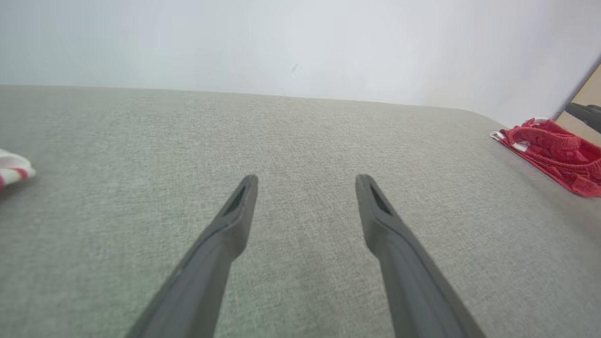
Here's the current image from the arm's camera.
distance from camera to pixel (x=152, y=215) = 12.8 cm
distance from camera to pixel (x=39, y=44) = 31.4 cm
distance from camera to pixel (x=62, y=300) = 9.1 cm
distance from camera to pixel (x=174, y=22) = 36.4 cm
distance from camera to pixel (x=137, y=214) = 12.6 cm
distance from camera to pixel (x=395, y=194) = 19.0 cm
